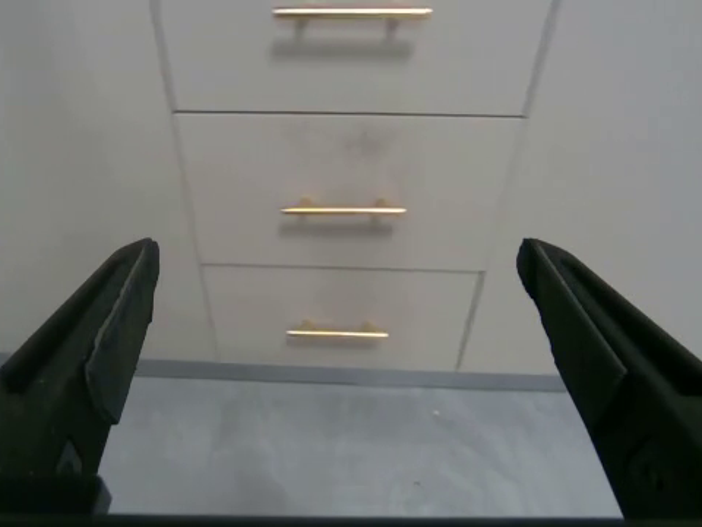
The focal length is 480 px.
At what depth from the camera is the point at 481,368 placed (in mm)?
875

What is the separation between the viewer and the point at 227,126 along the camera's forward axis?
561 millimetres

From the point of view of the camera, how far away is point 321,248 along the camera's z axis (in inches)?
26.82

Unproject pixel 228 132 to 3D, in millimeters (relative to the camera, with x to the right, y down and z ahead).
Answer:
(-148, -158, 566)

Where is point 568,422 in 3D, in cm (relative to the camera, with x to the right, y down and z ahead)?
(38.2, 28.2, 89.0)

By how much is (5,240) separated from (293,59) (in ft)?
1.671

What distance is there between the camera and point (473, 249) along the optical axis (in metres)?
0.687

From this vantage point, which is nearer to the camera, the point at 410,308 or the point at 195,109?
the point at 195,109

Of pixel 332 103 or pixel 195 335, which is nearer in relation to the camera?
pixel 332 103

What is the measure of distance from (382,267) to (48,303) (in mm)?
550

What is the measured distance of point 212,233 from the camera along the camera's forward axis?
663mm

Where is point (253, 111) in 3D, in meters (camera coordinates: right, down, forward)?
(-0.115, -0.177, 0.552)

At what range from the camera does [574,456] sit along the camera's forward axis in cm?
84.3

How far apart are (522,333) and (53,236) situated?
0.735 meters

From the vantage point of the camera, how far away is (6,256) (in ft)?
2.241

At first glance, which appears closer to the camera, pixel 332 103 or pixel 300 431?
pixel 332 103

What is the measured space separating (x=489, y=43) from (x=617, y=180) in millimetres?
251

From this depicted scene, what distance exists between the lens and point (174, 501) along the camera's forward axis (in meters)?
0.738

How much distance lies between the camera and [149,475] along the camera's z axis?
0.765 metres

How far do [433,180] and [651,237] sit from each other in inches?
12.37

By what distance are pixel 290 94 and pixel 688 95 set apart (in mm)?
439
